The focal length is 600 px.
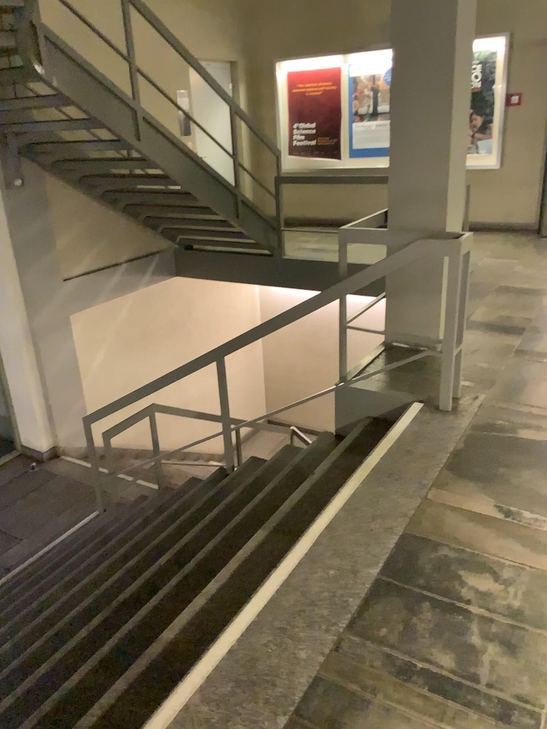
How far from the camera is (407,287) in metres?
3.99

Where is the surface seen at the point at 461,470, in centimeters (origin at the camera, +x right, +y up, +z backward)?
(83, -50, -266)

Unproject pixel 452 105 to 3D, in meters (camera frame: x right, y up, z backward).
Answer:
(1.05, 1.46, -3.53)

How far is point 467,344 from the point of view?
420 centimetres

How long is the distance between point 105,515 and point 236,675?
3.42m

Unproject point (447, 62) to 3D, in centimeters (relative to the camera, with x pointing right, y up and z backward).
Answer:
(99, 166, -341)

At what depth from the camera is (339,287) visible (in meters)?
3.40

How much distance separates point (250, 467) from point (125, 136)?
2823mm

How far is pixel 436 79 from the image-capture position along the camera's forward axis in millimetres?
3436

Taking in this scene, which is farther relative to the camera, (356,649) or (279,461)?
(279,461)

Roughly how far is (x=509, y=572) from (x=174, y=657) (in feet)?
3.78

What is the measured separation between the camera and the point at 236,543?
2678mm

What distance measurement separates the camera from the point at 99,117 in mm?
4520

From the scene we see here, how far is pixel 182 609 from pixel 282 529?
55cm

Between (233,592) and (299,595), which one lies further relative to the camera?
(233,592)

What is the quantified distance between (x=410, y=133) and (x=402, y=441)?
6.00 feet

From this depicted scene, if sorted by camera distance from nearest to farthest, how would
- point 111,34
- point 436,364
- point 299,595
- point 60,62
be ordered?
1. point 299,595
2. point 436,364
3. point 60,62
4. point 111,34

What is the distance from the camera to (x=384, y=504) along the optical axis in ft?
8.08

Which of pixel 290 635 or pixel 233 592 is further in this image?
pixel 233 592

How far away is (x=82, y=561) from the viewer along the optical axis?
12.4ft

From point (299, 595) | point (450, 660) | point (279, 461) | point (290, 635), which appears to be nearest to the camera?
point (450, 660)

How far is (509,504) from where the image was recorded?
7.85 feet

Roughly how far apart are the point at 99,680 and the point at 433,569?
47.8 inches
